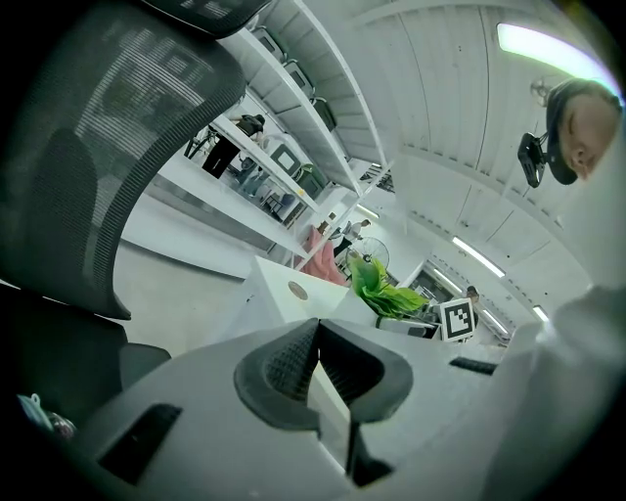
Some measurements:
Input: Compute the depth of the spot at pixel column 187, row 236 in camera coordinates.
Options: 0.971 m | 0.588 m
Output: 0.971 m
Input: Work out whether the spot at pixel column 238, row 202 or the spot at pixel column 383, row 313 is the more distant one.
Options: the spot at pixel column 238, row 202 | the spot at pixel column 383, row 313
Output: the spot at pixel column 238, row 202
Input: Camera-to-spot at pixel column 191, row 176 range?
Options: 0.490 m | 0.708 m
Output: 0.708 m
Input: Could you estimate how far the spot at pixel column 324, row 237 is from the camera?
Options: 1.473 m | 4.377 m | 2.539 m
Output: 1.473 m
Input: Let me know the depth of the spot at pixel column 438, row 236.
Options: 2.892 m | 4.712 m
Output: 2.892 m
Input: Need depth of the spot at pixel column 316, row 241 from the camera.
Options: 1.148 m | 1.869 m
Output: 1.869 m
